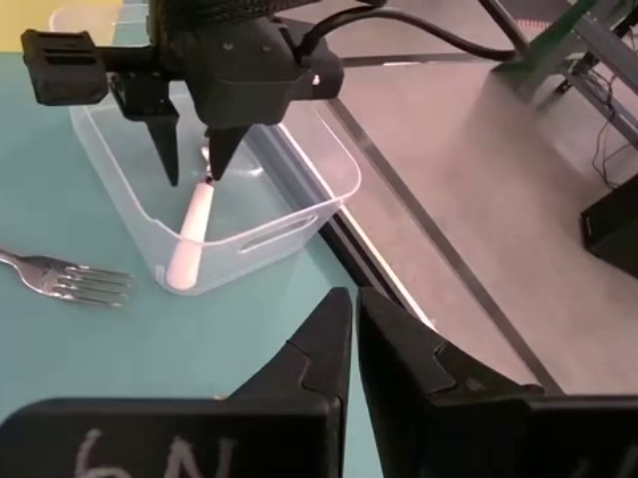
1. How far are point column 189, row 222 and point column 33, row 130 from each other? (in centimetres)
Looks like 13.2 cm.
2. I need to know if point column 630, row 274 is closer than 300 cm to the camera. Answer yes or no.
yes
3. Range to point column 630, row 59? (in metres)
The camera is 2.078 m from point column 630, row 59.
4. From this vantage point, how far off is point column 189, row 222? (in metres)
Estimated at 0.301 m.
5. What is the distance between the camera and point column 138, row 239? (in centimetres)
Estimated at 27.7 cm.
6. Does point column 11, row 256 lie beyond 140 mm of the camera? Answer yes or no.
yes
